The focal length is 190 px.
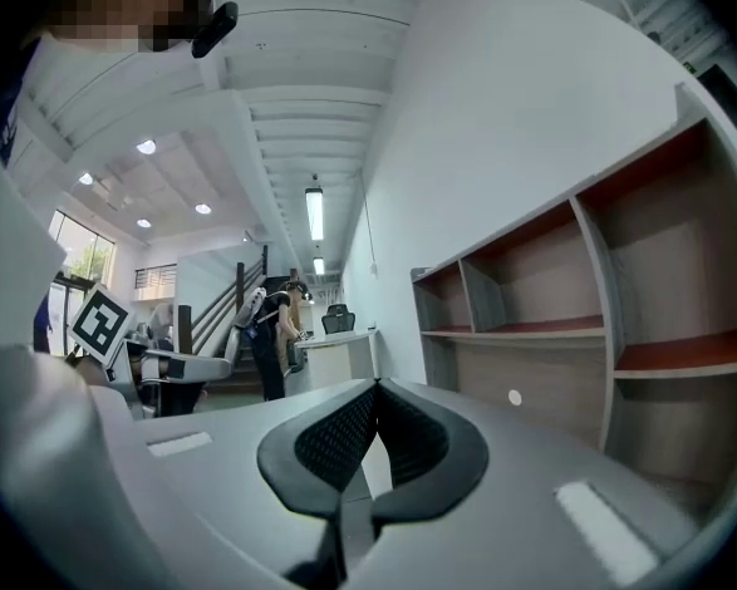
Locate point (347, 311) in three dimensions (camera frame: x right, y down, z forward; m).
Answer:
(-0.352, 0.280, 3.087)

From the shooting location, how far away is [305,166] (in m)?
1.896

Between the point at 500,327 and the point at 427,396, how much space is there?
0.479 meters

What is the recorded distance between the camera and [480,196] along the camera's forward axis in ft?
1.670

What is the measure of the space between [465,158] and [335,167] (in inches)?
76.78

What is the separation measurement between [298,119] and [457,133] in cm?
160.1

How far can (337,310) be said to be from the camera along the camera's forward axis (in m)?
3.065

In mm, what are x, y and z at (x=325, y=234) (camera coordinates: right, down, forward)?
(-865, -1221, 3636)

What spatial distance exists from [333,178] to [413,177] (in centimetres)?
169.6

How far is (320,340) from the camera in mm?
1211

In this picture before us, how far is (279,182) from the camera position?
2068 millimetres

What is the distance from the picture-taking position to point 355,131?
151.7 cm

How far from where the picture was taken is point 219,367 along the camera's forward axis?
186mm

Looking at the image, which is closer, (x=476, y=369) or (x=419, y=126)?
(x=476, y=369)

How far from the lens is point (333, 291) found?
4.980 metres

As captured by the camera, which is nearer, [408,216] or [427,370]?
[427,370]

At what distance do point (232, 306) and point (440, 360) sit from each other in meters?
4.812

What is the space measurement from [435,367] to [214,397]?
294.7cm

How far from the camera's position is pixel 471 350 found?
0.618 m

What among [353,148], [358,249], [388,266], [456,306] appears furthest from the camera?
[358,249]

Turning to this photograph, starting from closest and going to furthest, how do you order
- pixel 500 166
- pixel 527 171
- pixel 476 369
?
pixel 527 171, pixel 500 166, pixel 476 369

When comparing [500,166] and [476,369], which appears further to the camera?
[476,369]

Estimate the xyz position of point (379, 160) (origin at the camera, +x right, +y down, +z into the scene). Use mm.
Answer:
(91, -1178, 1420)
